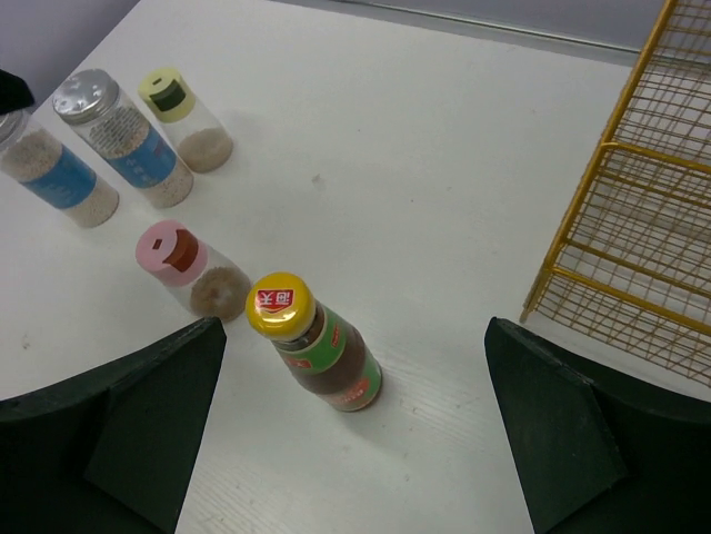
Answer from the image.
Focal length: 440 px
fingertip-to-bottle near x=322, y=347 distance ... 4 in
the yellow cap near x=280, y=306 horizontal side vs hand ... left
fingertip plane to the yellow cap near x=280, y=306 ... 2 in
